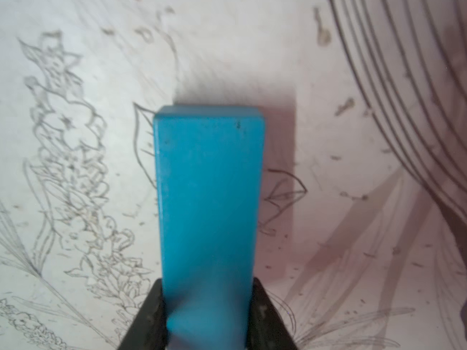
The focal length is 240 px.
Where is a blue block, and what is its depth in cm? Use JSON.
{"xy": [210, 162], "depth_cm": 7.0}
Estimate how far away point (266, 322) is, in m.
0.071
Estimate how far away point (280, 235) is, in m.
0.102
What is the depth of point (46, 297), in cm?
13.8
